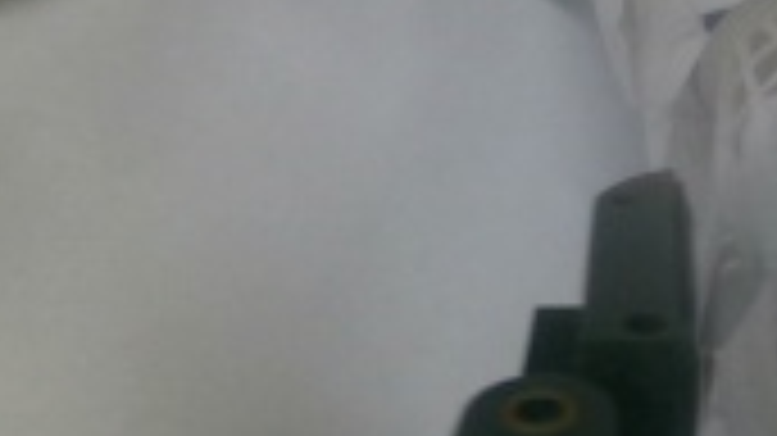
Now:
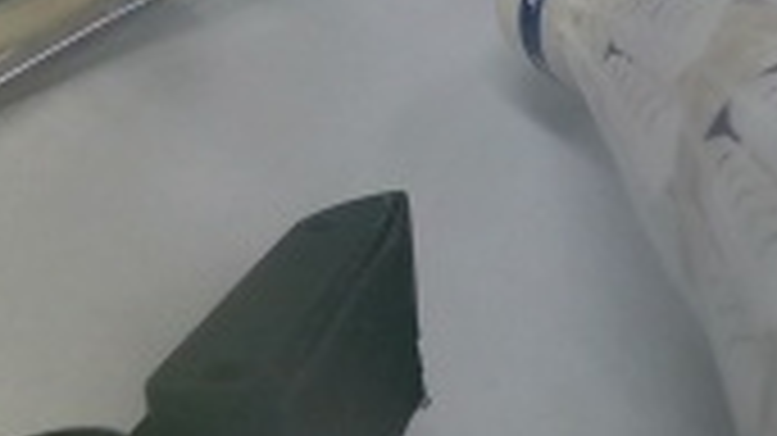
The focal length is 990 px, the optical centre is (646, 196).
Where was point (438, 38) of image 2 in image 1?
out of view
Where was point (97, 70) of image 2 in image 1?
out of view
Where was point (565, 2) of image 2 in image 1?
out of view
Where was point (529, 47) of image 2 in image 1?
out of view
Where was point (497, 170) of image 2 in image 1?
[509, 27]
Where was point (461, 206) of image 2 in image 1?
[477, 54]
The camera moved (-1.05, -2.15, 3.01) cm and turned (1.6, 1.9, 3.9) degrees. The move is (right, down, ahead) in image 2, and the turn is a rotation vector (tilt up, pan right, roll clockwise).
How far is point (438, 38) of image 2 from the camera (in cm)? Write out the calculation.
Same point in image 1: out of view, so can't triangulate
Depth ~ 18.5 cm
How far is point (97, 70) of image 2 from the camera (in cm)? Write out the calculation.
Same point in image 1: out of view, so can't triangulate
Depth ~ 19.5 cm
